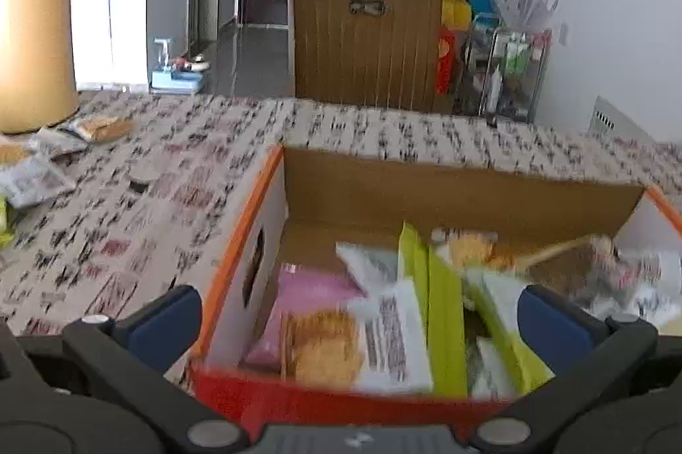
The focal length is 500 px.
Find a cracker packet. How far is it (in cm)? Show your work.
Location: (368, 344)
Edge pixels: (281, 361), (422, 334)
Size in the image = sqrt((422 - 281)**2 + (361 - 334)**2) = 144 px
Real size ~ 7.1 cm
Distance from the camera = focal length * real size / size in the image = 500 * 7.1 / 144 = 24.7 cm
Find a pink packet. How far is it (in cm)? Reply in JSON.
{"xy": [305, 287], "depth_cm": 31.4}
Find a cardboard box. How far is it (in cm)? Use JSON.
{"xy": [312, 201], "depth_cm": 40.7}
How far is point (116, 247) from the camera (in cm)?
35.3
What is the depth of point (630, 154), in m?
0.653
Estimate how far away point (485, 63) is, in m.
2.074
